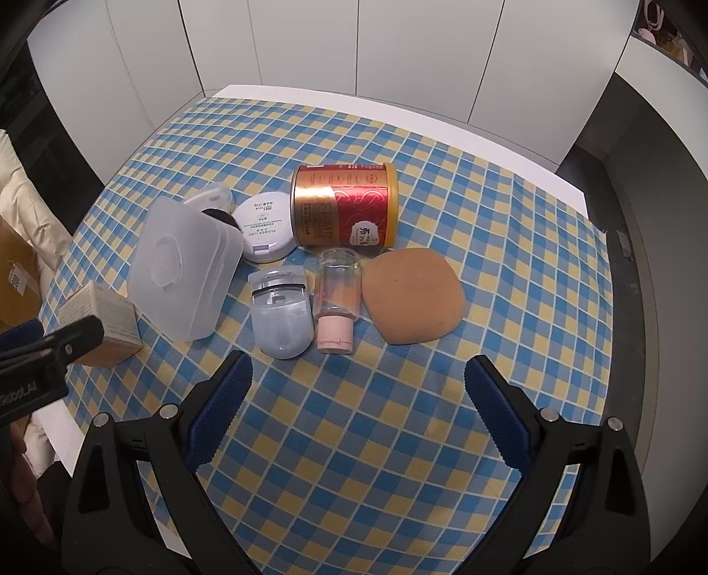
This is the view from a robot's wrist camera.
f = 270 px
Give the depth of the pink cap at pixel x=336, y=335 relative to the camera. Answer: 14.3 cm.
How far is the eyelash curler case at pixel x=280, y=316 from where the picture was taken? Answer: 15.1 cm.
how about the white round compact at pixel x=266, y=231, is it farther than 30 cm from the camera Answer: No.
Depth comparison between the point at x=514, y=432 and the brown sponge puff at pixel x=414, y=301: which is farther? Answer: The brown sponge puff at pixel x=414, y=301.
